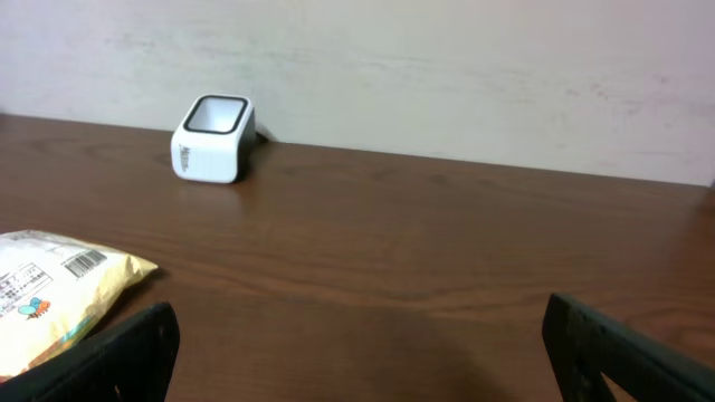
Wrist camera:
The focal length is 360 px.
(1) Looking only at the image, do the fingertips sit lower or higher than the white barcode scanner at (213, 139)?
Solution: Lower
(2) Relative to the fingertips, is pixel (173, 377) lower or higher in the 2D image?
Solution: Lower
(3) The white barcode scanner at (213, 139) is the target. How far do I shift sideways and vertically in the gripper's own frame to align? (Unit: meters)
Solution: Left: 0.177 meters / down: 0.047 meters
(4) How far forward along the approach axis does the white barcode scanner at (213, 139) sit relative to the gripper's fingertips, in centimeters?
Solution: Approx. 36.7 centimeters
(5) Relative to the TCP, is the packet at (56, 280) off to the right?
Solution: No
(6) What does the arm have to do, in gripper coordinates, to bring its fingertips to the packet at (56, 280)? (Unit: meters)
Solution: Left: 0.216 meters / down: 0.090 meters / forward: 0.138 meters
